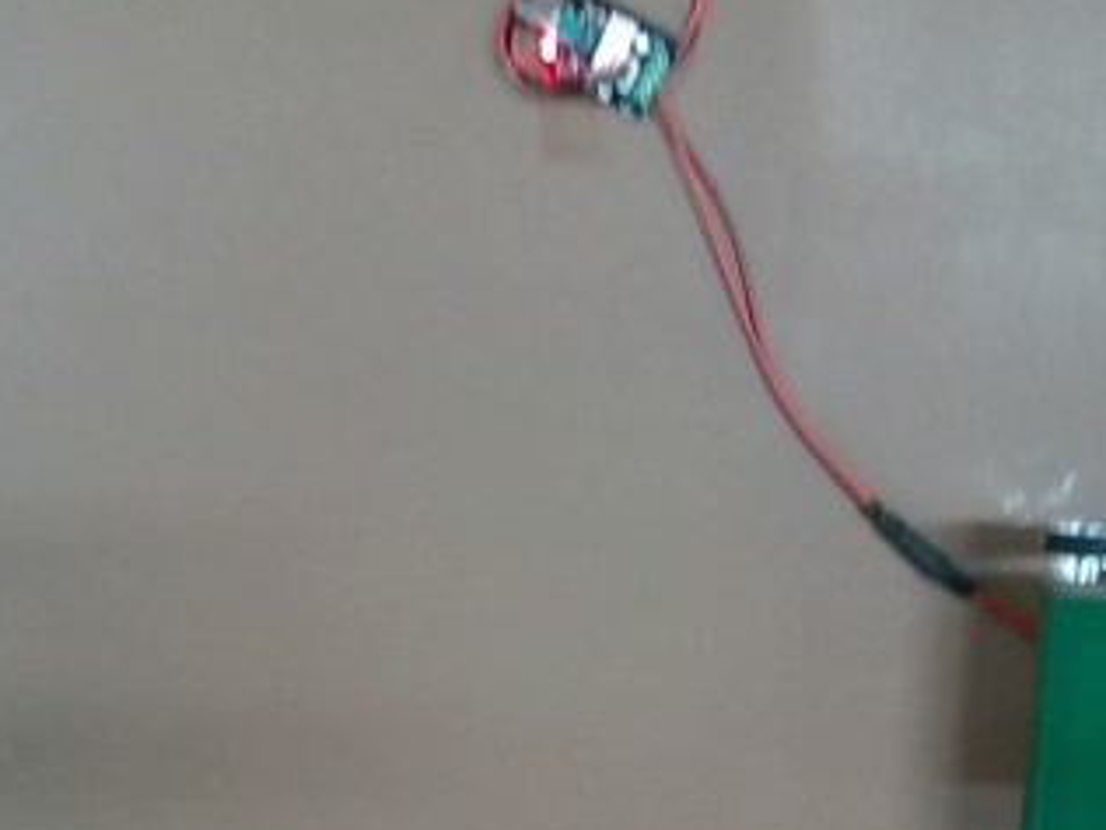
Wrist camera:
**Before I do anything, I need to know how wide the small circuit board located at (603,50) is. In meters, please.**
0.037 m.

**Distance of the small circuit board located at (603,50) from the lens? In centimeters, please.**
53.5 cm.

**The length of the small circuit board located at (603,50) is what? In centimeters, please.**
5.4 cm.

